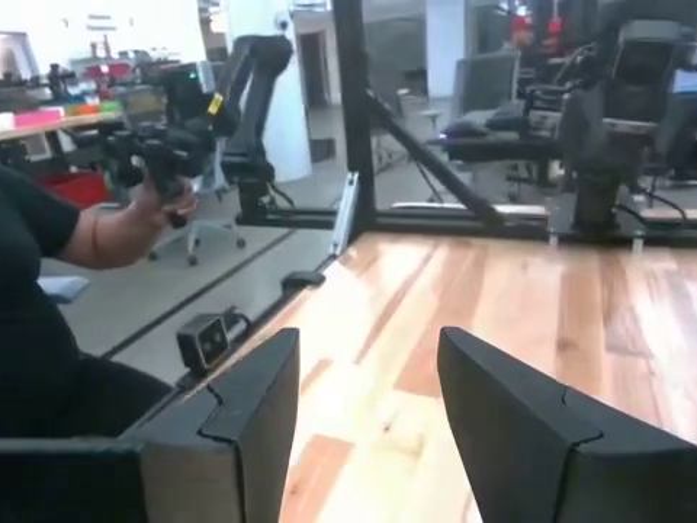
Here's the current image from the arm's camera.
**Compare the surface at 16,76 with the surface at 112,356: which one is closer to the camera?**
The surface at 112,356 is closer to the camera.

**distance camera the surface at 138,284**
The camera is 2.77 meters from the surface at 138,284.

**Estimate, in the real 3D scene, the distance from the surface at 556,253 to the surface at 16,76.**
Somewhere around 4.21 meters.

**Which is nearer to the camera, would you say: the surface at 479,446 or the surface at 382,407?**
I'd say the surface at 479,446.

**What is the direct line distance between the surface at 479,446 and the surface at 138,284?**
Around 2.97 meters.

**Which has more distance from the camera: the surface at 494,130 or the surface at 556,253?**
The surface at 494,130, I'd say.

